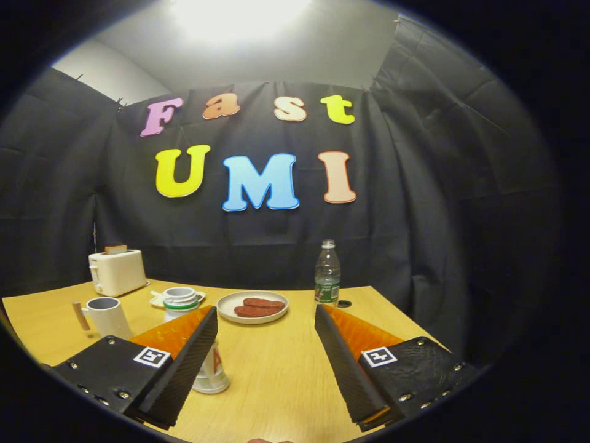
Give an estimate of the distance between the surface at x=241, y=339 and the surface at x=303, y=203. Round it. 69 cm
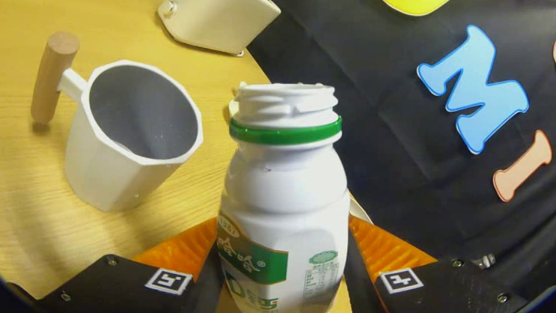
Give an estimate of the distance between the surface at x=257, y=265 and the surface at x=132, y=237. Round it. 14 cm
